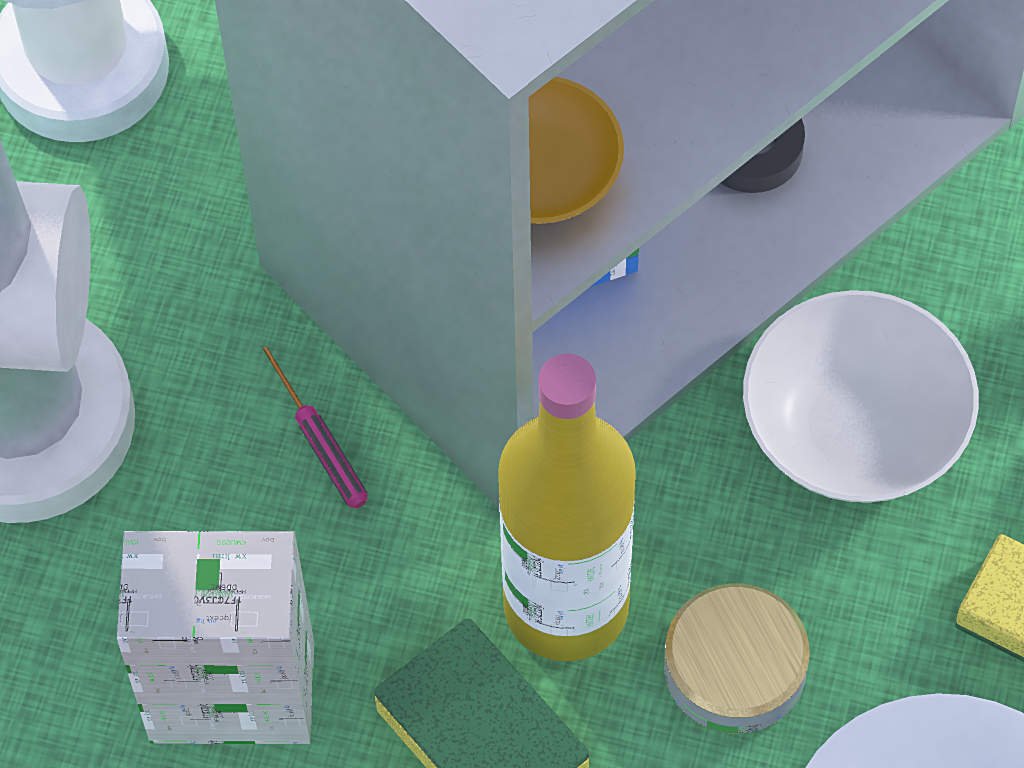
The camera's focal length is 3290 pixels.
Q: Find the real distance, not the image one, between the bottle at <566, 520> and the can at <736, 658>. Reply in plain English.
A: The 3D distance between the bottle at <566, 520> and the can at <736, 658> comes to 0.19 metres.
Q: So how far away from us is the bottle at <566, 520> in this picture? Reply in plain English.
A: From where the picture was taken, the bottle at <566, 520> is about 1.80 metres away.
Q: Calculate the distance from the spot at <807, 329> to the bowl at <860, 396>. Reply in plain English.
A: Measured point to point, the spot at <807, 329> and the bowl at <860, 396> are 0.05 metres apart.
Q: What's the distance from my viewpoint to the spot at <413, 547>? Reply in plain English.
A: The spot at <413, 547> lies at roughly 2.01 metres from the camera.
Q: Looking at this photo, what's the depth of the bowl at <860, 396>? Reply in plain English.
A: The camera's distance to the bowl at <860, 396> comes out to 2.05 metres.
